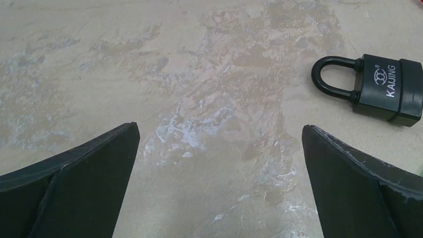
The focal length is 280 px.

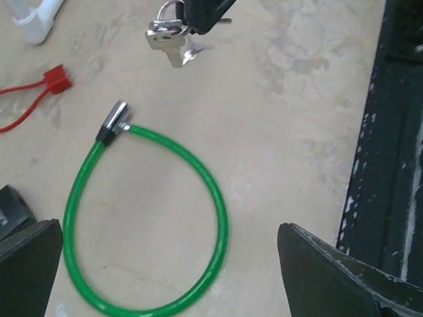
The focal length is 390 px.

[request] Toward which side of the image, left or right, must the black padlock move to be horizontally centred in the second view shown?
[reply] Right
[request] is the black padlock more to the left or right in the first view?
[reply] Right
